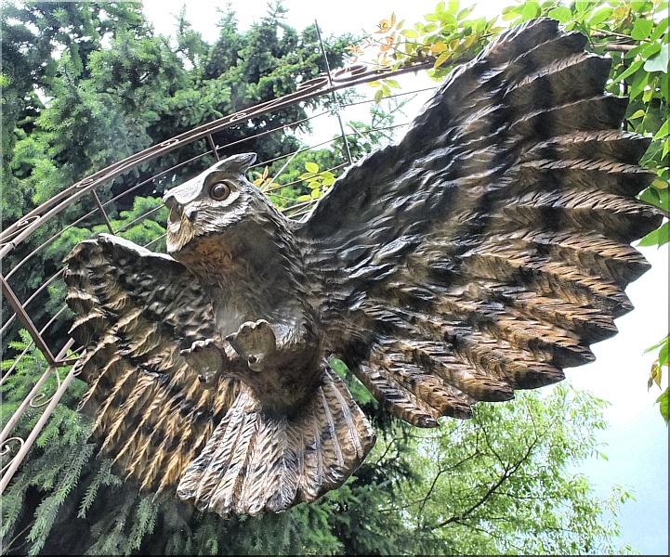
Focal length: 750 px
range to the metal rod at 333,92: 6.1 ft
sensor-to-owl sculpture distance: 4.5 ft
